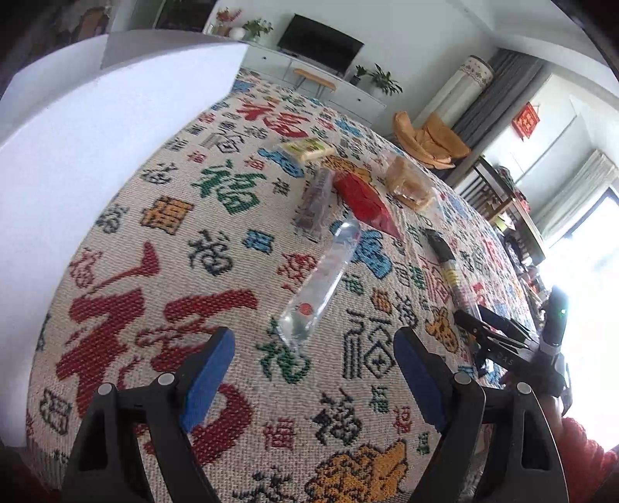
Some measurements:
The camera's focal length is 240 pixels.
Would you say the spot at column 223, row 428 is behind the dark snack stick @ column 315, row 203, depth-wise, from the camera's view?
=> No
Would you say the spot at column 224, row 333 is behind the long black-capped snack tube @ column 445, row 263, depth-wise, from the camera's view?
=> No
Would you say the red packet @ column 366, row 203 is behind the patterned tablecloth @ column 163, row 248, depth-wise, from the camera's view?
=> Yes
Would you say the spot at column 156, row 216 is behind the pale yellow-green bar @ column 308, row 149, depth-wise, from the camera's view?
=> No
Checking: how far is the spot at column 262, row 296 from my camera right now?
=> I'd say 15.2 cm.
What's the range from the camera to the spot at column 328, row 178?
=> The depth is 24.3 cm.
